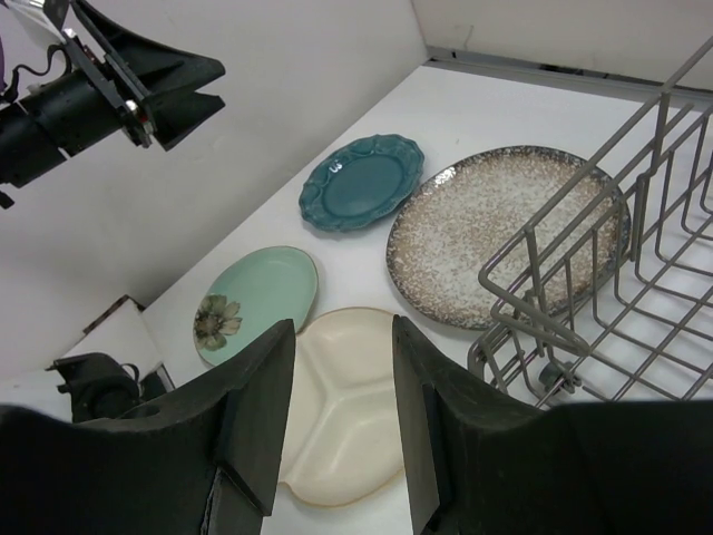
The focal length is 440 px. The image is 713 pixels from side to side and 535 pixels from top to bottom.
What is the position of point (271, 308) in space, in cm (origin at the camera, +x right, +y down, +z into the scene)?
(-12.0, 5.1, 60.7)

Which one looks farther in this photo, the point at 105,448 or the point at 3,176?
the point at 3,176

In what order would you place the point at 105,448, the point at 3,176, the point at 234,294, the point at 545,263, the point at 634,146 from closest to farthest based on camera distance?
the point at 105,448 < the point at 3,176 < the point at 545,263 < the point at 634,146 < the point at 234,294

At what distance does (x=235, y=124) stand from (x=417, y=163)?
317 millimetres

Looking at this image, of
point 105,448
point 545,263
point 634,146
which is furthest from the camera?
point 634,146

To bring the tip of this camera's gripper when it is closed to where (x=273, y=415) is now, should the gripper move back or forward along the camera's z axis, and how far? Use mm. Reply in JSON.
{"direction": "back", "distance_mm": 40}

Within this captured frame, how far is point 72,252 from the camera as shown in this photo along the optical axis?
26.87 inches

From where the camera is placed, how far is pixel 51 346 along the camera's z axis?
0.729m

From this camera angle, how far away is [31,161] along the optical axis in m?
0.367

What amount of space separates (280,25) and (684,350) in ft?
2.294

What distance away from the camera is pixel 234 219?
0.811 metres

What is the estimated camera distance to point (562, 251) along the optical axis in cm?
47.7

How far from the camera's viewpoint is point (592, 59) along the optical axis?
25.11 inches

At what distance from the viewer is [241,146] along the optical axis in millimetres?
758

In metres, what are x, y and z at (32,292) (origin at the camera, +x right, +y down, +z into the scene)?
(-0.506, 0.034, 0.676)

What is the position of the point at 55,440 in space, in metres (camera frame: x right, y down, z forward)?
(-0.026, 0.015, 0.037)

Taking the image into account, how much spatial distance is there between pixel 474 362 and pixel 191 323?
1.656ft

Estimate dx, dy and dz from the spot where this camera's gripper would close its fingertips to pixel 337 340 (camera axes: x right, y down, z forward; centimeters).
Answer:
(-2.0, 6.1, 36.0)

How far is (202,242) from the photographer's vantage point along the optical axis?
2.613 feet

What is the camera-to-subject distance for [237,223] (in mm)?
819

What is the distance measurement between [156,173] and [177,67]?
350 mm

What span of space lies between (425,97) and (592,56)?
0.266m

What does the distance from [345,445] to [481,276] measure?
0.281 meters

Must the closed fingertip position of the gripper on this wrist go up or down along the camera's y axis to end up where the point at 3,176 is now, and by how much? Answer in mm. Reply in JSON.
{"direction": "up", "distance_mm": 98}

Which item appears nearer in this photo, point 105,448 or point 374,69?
point 105,448

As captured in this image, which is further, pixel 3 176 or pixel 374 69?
pixel 374 69

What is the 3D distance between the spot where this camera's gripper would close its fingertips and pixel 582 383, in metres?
0.332
